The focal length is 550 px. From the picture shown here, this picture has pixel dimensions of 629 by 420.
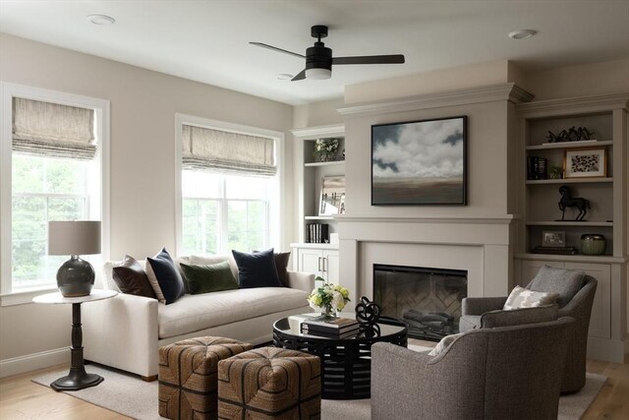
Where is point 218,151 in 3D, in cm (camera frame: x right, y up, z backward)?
(-108, 65, -622)

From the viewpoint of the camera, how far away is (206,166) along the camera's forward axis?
607cm

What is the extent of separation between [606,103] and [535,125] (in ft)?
2.39

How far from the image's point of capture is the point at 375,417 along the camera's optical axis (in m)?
2.96

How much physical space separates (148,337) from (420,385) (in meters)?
2.24

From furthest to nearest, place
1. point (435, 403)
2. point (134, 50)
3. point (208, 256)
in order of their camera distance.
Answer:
point (208, 256), point (134, 50), point (435, 403)

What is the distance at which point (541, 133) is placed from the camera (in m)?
5.49

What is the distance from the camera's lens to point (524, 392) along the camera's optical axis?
2.63m

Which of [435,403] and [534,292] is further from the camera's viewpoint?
[534,292]

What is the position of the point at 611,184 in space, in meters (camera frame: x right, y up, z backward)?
(2.75, 0.24, -5.12)

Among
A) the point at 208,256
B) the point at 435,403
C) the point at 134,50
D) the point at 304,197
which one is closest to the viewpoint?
the point at 435,403

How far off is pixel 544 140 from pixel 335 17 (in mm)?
2647

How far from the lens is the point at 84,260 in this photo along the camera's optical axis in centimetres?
444

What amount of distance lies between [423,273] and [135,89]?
11.1ft

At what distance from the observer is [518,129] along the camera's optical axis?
5336 millimetres

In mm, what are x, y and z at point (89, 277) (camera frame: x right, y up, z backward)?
(-1673, -505, -4121)

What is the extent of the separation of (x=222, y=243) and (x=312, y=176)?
160 centimetres

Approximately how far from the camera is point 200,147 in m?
6.01

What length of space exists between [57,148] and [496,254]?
400 cm

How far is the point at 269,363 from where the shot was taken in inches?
122

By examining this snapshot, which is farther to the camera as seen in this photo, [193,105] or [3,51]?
[193,105]

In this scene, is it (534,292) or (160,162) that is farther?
(160,162)

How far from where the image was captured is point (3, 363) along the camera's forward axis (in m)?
4.30
